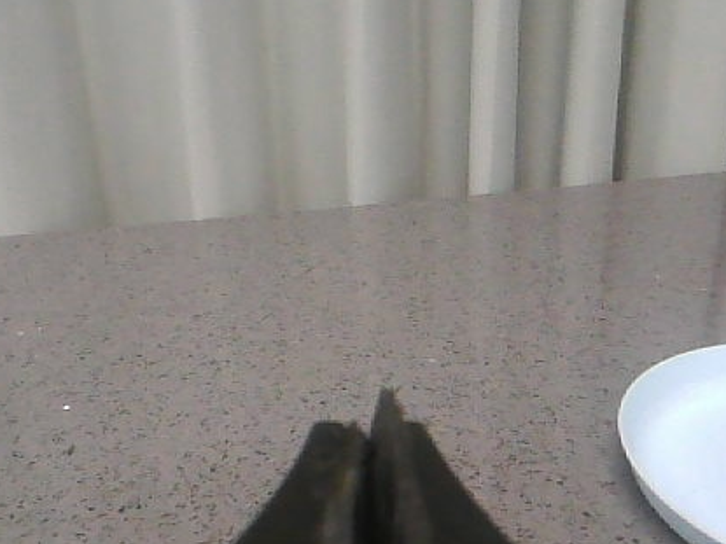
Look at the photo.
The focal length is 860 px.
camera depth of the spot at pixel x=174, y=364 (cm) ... 49.4
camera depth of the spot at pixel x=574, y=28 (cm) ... 72.8
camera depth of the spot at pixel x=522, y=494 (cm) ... 37.4
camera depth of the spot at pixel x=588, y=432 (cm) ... 41.5
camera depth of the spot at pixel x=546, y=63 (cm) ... 74.4
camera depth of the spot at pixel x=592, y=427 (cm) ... 41.8
